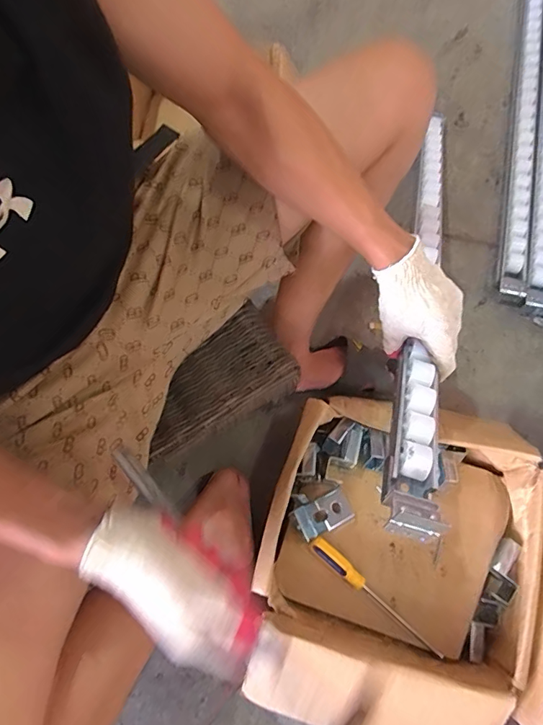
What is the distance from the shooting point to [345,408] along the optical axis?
64.3 cm

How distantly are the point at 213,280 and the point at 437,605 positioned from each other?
52.9 centimetres

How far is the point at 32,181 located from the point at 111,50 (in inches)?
3.50

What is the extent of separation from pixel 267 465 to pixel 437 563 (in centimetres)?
28.3

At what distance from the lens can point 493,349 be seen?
2.562 feet

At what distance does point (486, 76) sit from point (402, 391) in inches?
36.62

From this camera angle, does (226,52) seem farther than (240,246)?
No

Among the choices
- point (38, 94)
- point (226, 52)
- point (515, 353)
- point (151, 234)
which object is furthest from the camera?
point (515, 353)

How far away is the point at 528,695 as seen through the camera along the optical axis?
0.534 m

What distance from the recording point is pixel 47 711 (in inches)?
14.09

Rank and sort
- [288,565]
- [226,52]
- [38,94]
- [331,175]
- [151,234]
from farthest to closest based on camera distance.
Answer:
[288,565] > [151,234] > [331,175] > [226,52] > [38,94]

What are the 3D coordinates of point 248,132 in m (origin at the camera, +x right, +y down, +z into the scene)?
(-0.021, -0.210, 0.409)

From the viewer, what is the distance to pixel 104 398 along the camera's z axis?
1.498ft

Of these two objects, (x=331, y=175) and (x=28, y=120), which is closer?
(x=28, y=120)

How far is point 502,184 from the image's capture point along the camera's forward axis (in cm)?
88.7

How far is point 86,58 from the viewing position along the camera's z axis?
0.251m

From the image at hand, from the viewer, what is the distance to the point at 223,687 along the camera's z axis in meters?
0.627

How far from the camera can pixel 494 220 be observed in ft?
2.807

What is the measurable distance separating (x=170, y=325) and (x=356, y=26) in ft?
3.496

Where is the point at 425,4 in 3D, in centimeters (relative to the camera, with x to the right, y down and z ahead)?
(39.8, -92.6, 115.8)

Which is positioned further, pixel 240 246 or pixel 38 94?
pixel 240 246

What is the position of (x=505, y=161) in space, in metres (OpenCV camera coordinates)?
(0.476, -0.407, 0.908)

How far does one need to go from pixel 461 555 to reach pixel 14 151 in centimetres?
68.6
